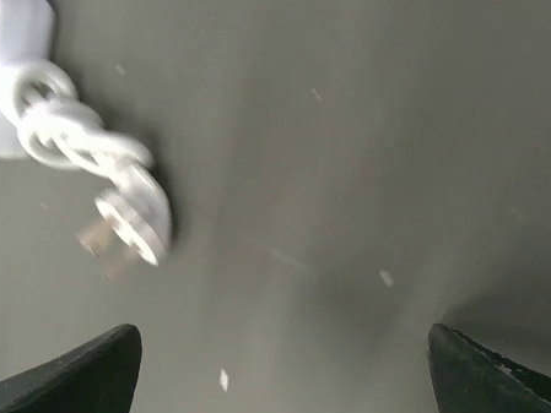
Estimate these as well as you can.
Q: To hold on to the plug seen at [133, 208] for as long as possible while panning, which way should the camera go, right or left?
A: left
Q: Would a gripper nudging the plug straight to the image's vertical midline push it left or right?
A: right
